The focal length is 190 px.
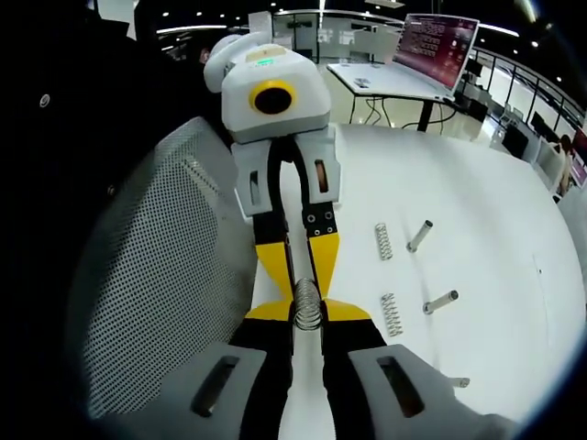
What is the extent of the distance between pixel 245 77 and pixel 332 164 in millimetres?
86

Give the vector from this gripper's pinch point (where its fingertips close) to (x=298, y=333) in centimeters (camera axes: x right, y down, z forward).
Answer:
(-0.7, 6.5, 6.1)

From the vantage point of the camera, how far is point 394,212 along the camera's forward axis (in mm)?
283

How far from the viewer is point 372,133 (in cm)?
45.0

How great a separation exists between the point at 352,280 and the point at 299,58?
22.5cm

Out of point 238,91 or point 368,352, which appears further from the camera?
point 238,91

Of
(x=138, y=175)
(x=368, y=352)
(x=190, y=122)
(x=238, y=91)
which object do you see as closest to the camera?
(x=368, y=352)

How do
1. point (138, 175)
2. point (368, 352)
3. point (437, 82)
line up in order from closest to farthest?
point (368, 352) < point (138, 175) < point (437, 82)

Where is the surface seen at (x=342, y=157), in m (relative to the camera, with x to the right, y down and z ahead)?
(0.085, -0.124, 0.381)

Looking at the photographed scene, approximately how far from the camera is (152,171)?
149 mm

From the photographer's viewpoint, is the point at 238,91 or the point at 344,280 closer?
the point at 238,91

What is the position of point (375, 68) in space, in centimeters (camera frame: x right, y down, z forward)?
(22.0, -44.1, 41.9)

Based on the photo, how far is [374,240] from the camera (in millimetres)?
255

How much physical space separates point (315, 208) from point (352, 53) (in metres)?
6.062

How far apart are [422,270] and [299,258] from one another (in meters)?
0.168

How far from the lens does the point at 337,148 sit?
15.83 inches

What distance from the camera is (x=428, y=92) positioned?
0.974ft

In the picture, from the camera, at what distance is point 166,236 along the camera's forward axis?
6.33 inches

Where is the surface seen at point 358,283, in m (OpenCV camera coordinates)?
(0.069, 0.080, 0.218)

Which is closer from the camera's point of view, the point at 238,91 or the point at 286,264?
the point at 238,91

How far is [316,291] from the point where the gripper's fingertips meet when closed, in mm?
13

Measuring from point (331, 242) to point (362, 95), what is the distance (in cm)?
32.2

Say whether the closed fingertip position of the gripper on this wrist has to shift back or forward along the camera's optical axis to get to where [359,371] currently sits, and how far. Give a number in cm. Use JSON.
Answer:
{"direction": "back", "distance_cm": 8.1}

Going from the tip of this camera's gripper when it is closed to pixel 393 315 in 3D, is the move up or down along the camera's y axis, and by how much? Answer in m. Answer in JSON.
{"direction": "down", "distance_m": 0.053}

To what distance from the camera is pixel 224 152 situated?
24.8cm

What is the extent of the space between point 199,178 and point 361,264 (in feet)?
0.752

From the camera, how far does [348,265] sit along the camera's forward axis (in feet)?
0.770
